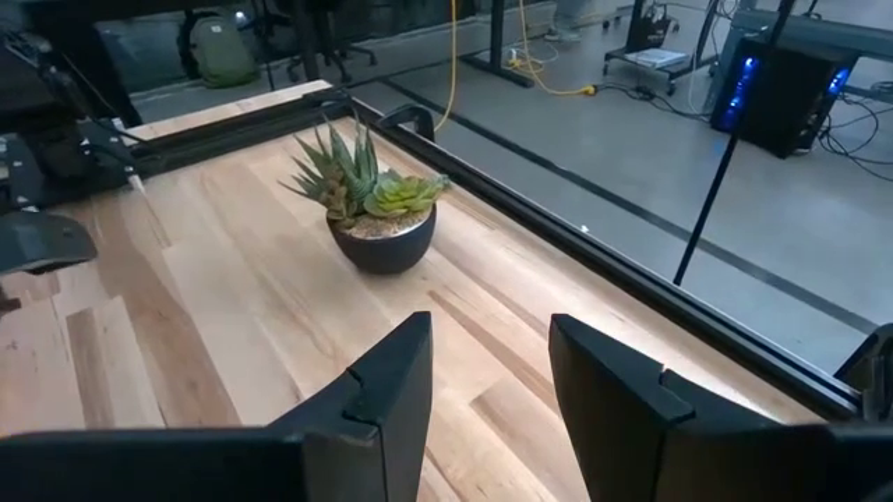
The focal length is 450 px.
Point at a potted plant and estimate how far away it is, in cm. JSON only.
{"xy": [380, 207], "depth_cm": 39.9}
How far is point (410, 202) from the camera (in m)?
0.399
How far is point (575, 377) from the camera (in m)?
0.087
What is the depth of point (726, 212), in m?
2.004
